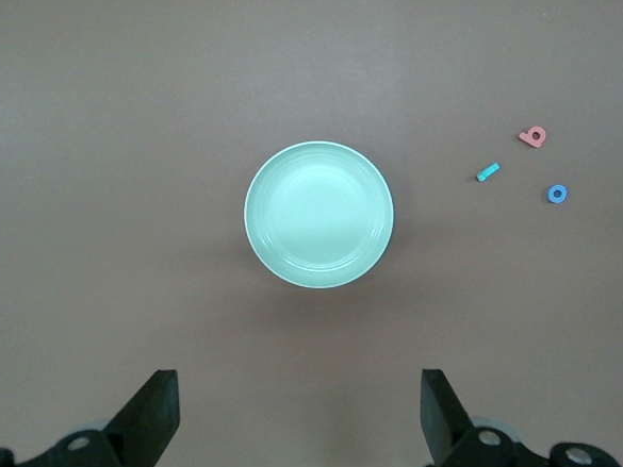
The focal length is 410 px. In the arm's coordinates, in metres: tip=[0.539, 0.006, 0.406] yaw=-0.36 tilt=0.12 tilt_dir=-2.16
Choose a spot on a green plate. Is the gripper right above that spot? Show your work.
Green plate: pixel (317, 214)
Spot straight below the gripper: (327, 207)
Offset right in the image ≈ -0.014 m
Offset up in the image ≈ -0.008 m
Image right, in the arm's axes = (cos(yaw), sin(yaw)) = (cos(-0.36), sin(-0.36)) = (0.936, -0.352)
Image up, in the arm's axes = (-sin(yaw), cos(yaw)) = (0.352, 0.936)
Move = offset right × image right + offset up × image up = -0.014 × (0.936, -0.352) + (-0.008) × (0.352, 0.936) = (-0.016, -0.003) m
New position = tip + move = (0.539, 0.006) + (-0.016, -0.003) = (0.523, 0.003) m
Distance to move = √((-0.016)² + (-0.003)²) = 0.016 m
Lined up (within 0.02 m)? 0.016 < 0.02, so yes
